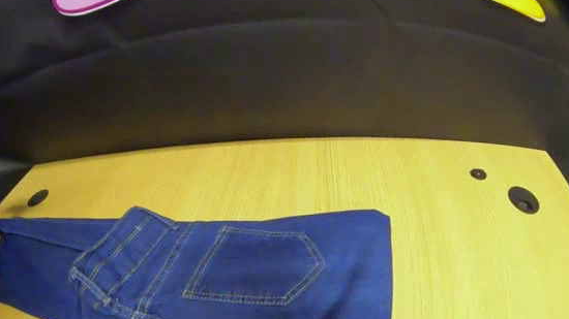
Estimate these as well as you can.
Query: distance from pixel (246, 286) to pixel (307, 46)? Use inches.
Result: about 13.1 in
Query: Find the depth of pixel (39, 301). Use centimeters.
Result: about 30.3 cm
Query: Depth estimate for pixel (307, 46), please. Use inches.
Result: about 16.3 in
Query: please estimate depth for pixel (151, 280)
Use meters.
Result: about 0.286 m
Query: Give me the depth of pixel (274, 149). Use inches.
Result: about 21.5 in
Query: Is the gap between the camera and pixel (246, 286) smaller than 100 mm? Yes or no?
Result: no
